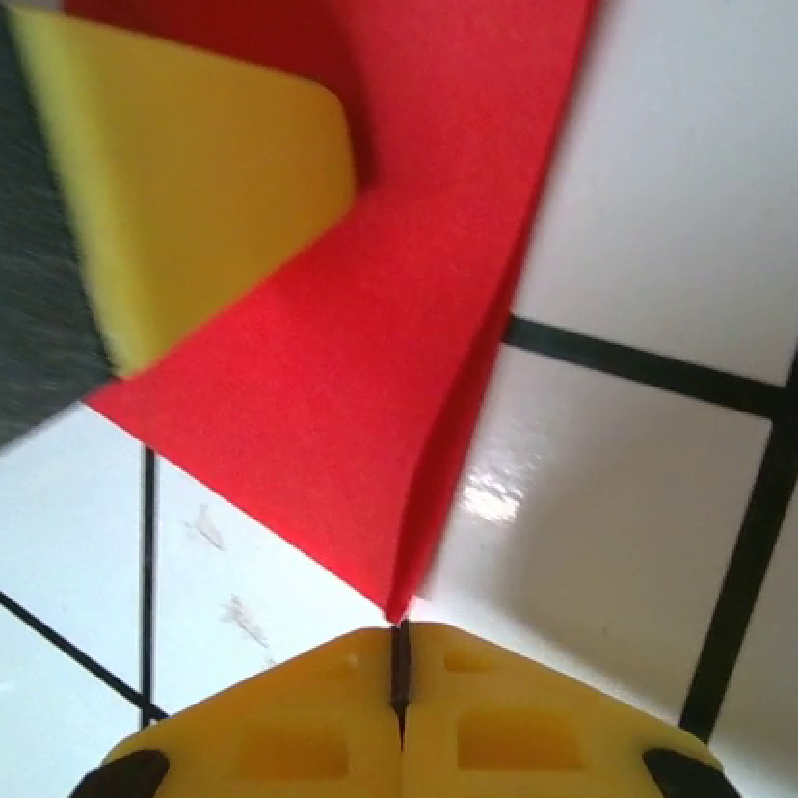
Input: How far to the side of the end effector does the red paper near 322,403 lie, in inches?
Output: 0.5 in to the left
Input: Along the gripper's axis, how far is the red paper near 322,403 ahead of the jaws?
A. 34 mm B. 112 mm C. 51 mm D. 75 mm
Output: A.
